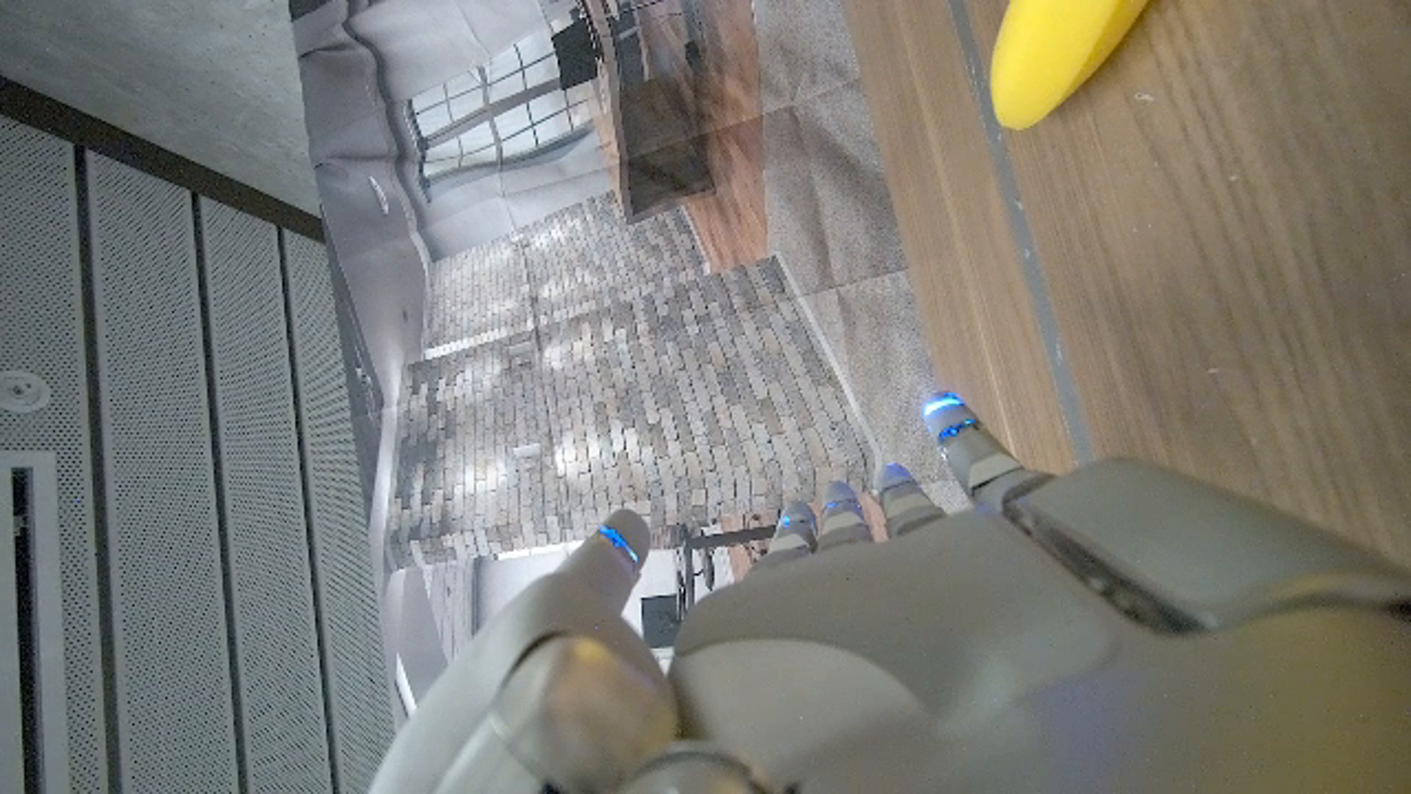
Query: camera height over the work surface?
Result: 116 millimetres
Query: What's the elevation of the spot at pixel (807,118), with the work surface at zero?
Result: 63 millimetres
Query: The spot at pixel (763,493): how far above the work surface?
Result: 204 millimetres
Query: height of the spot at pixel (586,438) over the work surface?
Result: 422 millimetres
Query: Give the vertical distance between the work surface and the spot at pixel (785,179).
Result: 102 millimetres
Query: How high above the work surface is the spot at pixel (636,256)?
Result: 304 millimetres
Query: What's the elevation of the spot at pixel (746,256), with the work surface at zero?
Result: 165 millimetres
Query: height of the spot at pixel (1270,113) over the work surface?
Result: 0 millimetres
